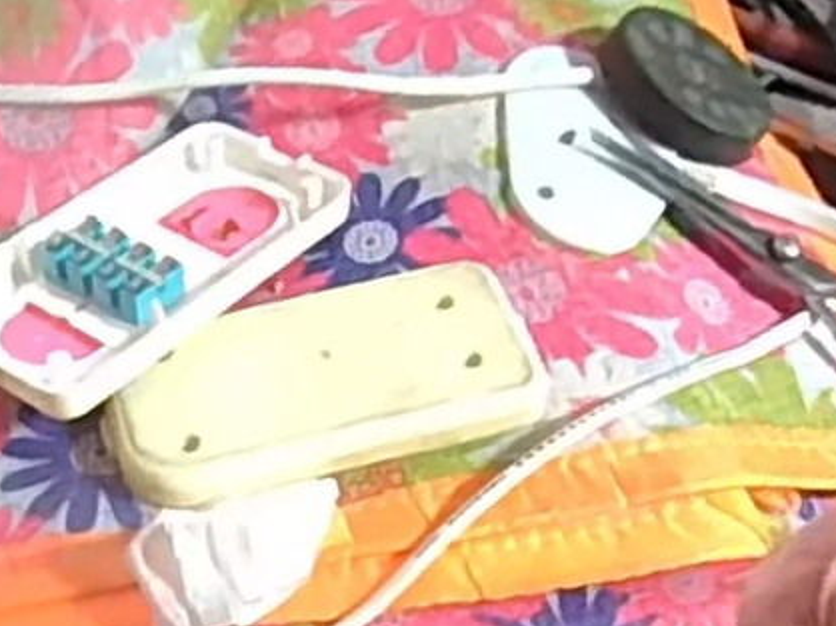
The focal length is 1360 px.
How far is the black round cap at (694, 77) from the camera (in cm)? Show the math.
Edge pixels: (609, 32), (757, 145)
Actual span ≈ 5.9 cm
Span in pixels = √((757 − 609)² + (145 − 32)²) = 186 px
Distance = focal length × actual span ÷ span in pixels = 1360 × 5.9 ÷ 186 = 43.1 cm
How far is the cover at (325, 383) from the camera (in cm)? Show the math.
Edge pixels: (103, 437), (531, 335)
Actual span ≈ 11.9 cm
Span in pixels = √((531 − 103)² + (437 − 335)²) = 440 px
Distance = focal length × actual span ÷ span in pixels = 1360 × 11.9 ÷ 440 = 36.8 cm
